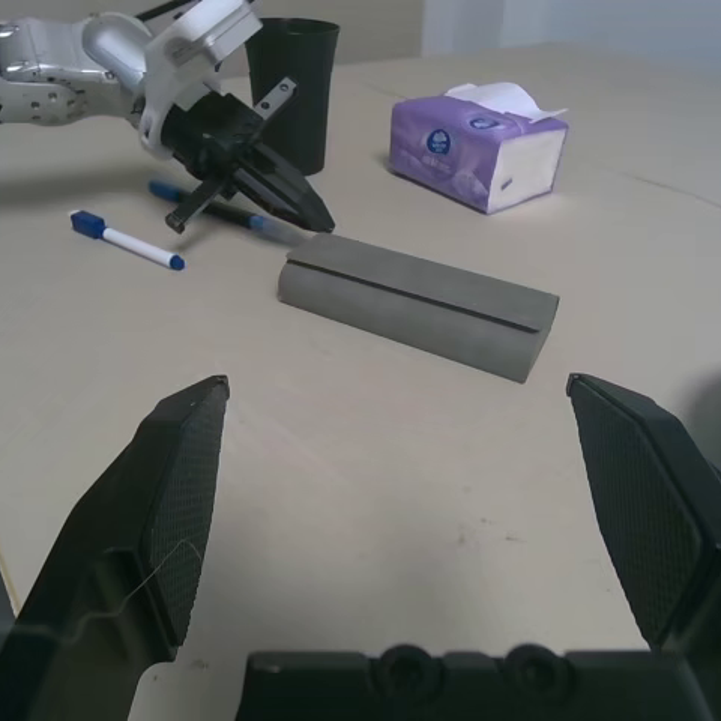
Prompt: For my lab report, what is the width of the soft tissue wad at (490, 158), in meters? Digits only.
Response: 0.151

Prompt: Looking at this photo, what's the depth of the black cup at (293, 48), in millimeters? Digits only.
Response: 468

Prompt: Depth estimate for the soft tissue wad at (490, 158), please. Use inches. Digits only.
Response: 18.4

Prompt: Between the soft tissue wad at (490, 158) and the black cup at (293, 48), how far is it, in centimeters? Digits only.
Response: 17.9

